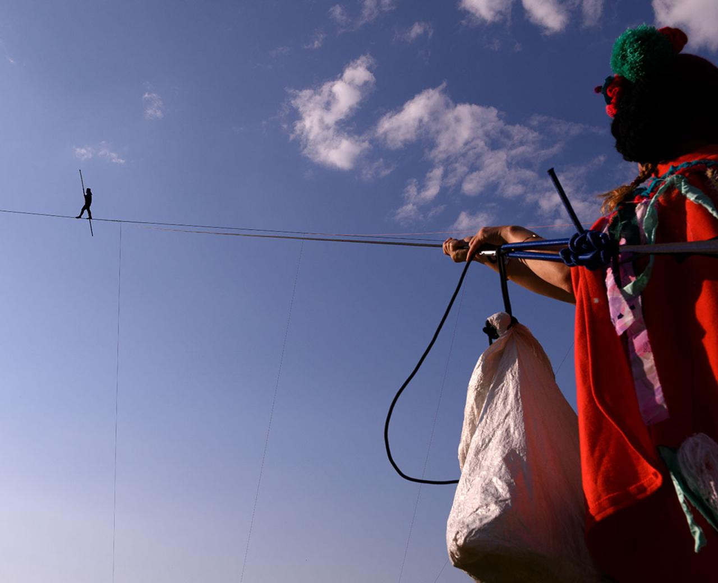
Tell me the width of the green pompom at 641,53 in the real world. Answer in cm. Answer: 11 centimetres
Tell me the width of the pink patterned cloth in the real world. Answer in cm. Answer: 6 centimetres
Tell me the width of the blue rope knot in the real world. Answer in cm. Answer: 8 centimetres
Counting whichever dimension is longest, which is bigger, the blue rope knot or the pink patterned cloth? Answer: the pink patterned cloth
What is the Euclidean distance between the pink patterned cloth at 636,337 and the green pompom at 641,53? Answer in cm. Answer: 66 centimetres
